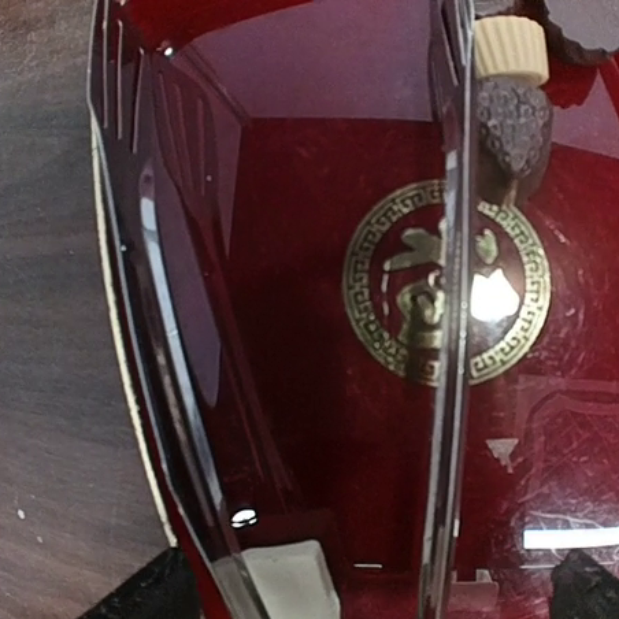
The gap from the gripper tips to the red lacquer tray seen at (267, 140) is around 11.8 centimeters.
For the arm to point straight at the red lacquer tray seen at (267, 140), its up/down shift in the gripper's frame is 8.9 centimeters up.
